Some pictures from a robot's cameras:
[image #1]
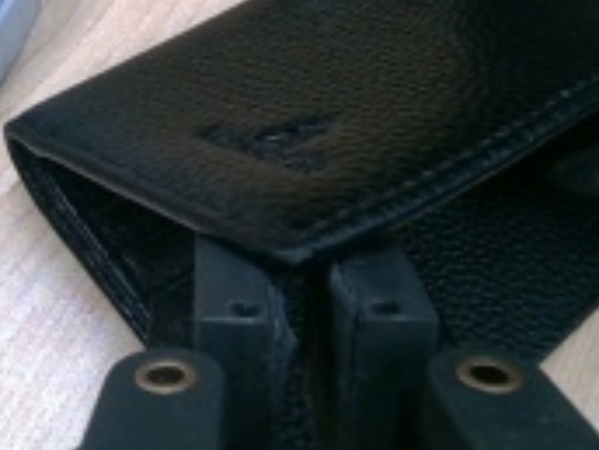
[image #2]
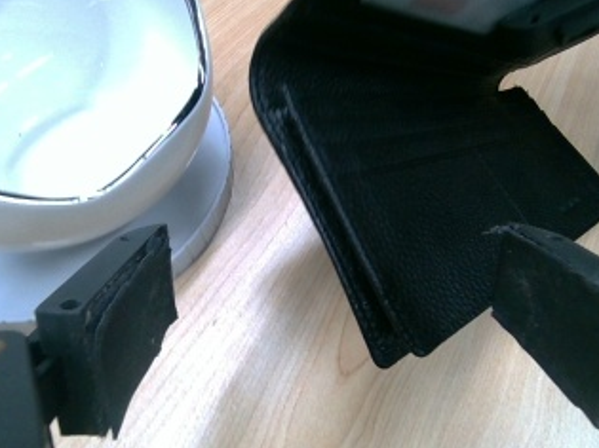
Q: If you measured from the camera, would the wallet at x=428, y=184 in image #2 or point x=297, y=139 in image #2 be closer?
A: point x=297, y=139 in image #2
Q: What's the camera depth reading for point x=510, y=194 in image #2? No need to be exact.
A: around 18 centimeters
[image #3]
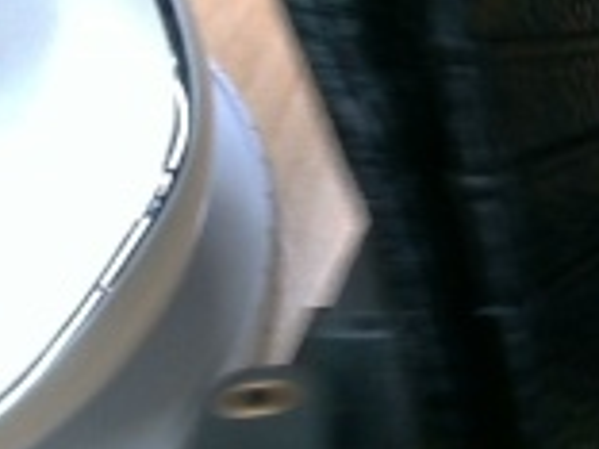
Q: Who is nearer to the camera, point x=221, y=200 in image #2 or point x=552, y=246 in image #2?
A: point x=552, y=246 in image #2
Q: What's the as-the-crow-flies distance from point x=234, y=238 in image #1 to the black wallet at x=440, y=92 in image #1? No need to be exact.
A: around 4 centimeters
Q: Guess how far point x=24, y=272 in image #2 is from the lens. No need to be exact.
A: around 17 centimeters
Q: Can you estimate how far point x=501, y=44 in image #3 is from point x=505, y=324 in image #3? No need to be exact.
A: around 3 centimeters
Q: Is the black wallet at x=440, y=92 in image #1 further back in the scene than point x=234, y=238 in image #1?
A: yes
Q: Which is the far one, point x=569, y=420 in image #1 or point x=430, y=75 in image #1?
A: point x=430, y=75 in image #1
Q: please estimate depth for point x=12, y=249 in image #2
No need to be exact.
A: around 14 centimeters
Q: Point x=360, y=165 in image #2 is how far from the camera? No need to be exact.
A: around 14 centimeters
